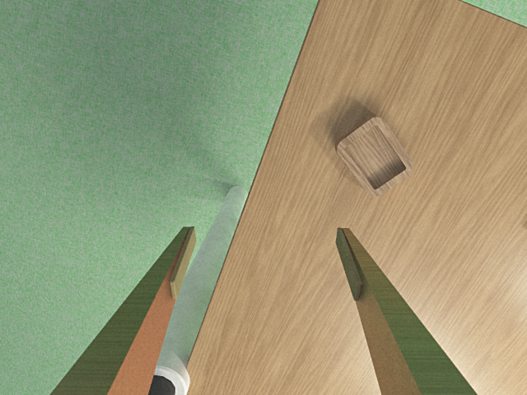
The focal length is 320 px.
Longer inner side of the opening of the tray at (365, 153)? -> ~65 mm
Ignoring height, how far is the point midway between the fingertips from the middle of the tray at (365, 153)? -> ~117 mm
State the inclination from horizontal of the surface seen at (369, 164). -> ~0 degrees
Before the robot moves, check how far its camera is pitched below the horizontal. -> ~71 degrees
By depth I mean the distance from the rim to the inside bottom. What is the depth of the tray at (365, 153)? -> ~8 mm
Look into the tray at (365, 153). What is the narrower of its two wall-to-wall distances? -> ~44 mm
